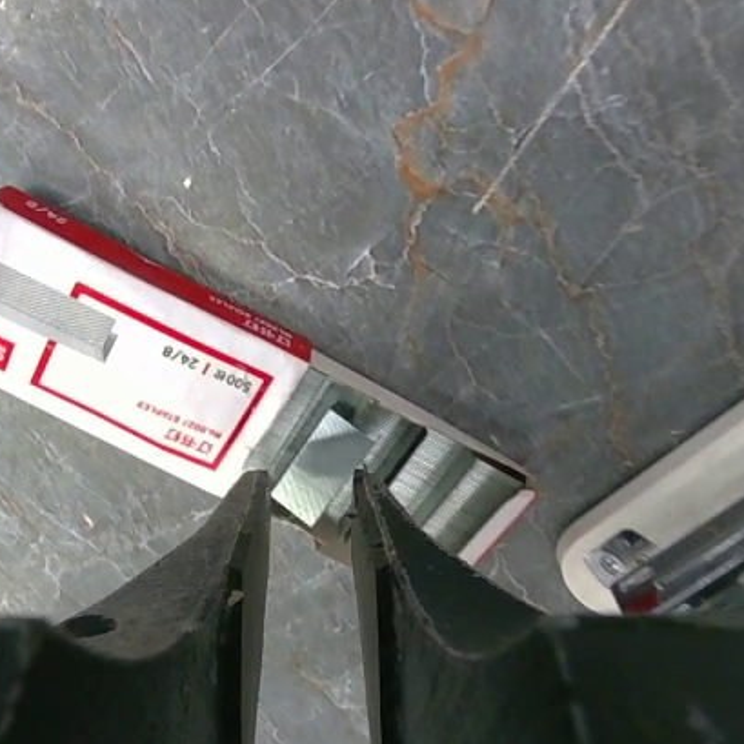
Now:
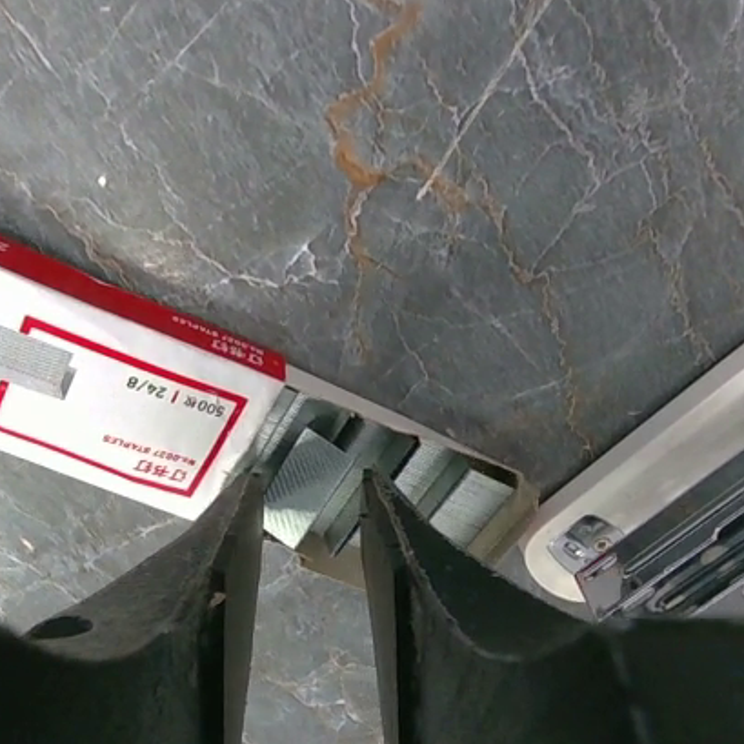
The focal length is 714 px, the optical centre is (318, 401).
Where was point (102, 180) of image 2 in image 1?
[187, 182]
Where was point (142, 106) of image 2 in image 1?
[228, 117]
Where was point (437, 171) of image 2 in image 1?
[493, 187]
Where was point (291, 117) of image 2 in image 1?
[361, 132]
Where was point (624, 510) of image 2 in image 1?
[663, 526]
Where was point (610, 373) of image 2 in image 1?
[653, 391]
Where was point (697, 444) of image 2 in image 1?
[738, 464]
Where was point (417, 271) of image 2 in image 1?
[470, 281]
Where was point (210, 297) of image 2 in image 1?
[275, 294]
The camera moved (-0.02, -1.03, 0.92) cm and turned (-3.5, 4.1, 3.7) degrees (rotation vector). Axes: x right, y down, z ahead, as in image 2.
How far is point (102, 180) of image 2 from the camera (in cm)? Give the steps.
Match in image 1: (187, 182)
Lens distortion: small
Corrected for the turn = (187, 182) rotated by (3.5, -4.1, -3.7) degrees = (114, 140)
Shift in y = 140 - 180 = -40 px
Pixels from centre = 140 - 401 = -261 px
Depth = (focal length * move down - pixels from centre * move ahead) / shift = (714 * (-1.03) - (-261) * 0.92) / (-40) = (-735.42 - (-240.12)) / (-40) = -495.3 / (-40) = 12.4 cm
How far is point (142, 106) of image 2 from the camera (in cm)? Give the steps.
Match in image 1: (228, 117)
Lens distortion: small
Corrected for the turn = (228, 117) rotated by (3.5, -4.1, -3.7) degrees = (152, 70)
Shift in y = 70 - 106 = -36 px
Pixels from centre = 70 - 401 = -331 px
Depth = (focal length * move down - pixels from centre * move ahead) / shift = (714 * (-1.03) - (-331) * 0.92) / (-36) = (-735.42 - (-304.52)) / (-36) = -430.9 / (-36) = 12.0 cm
